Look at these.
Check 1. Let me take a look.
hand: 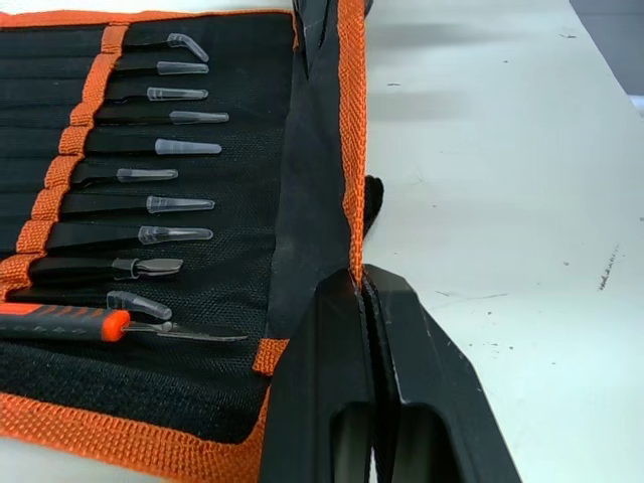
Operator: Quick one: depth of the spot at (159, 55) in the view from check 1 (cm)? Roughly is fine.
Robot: 19 centimetres
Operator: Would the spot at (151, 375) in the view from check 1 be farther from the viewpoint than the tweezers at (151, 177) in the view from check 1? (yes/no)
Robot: no
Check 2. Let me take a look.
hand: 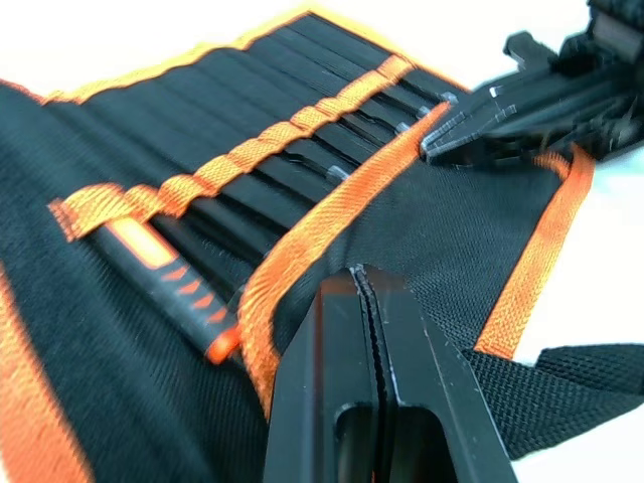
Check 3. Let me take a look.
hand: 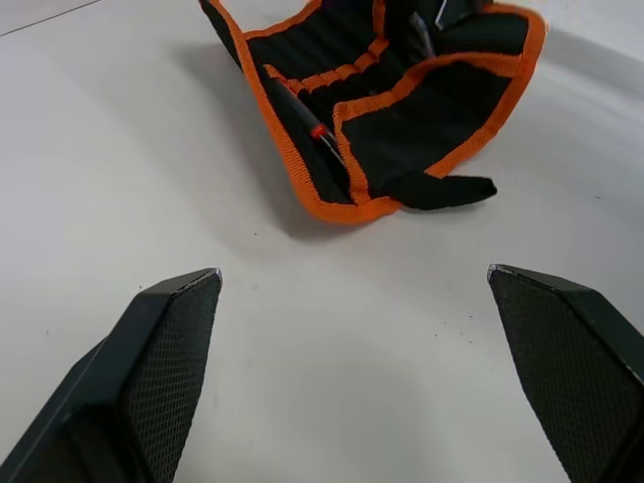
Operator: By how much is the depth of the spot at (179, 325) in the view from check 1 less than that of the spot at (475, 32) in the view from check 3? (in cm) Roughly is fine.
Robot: 10 centimetres
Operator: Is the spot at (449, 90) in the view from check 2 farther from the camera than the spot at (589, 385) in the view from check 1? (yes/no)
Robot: yes
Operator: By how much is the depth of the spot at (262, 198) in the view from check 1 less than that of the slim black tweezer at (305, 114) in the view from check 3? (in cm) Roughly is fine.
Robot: 6 centimetres
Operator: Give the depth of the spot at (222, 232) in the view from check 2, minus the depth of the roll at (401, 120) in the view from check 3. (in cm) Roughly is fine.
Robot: -12 centimetres
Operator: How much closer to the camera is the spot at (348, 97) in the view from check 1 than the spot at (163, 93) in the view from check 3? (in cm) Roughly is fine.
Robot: 9 centimetres
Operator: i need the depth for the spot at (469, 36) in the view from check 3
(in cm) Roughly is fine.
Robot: 22 centimetres
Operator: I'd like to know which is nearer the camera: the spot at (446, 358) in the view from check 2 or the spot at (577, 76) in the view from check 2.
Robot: the spot at (446, 358) in the view from check 2
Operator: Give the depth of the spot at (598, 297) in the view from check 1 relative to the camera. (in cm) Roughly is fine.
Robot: 13 centimetres
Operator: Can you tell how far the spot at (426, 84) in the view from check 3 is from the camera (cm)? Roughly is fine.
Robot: 24 centimetres
